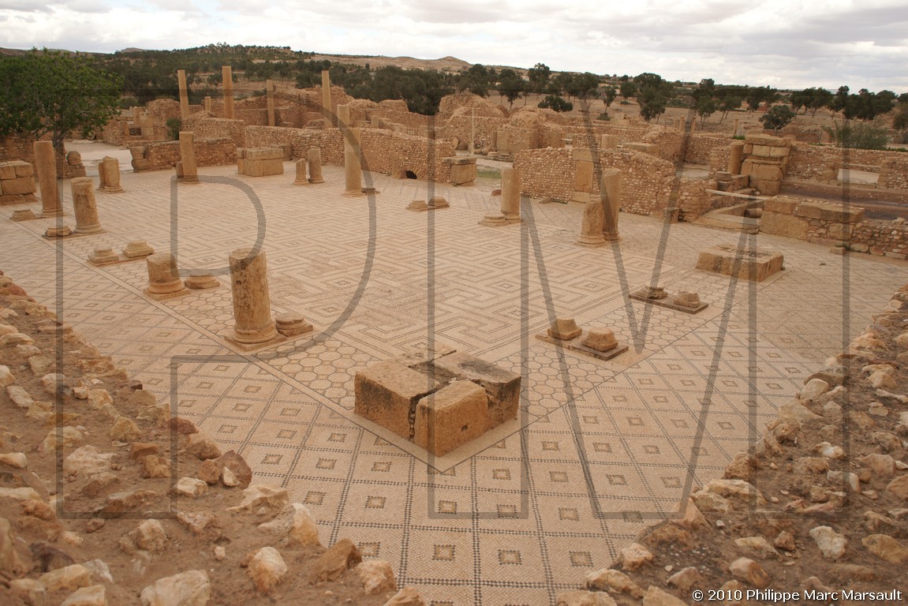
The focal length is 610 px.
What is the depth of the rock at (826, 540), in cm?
272.0
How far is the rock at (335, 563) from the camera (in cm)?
219.6
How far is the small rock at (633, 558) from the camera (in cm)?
224.5
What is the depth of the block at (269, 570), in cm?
214.8
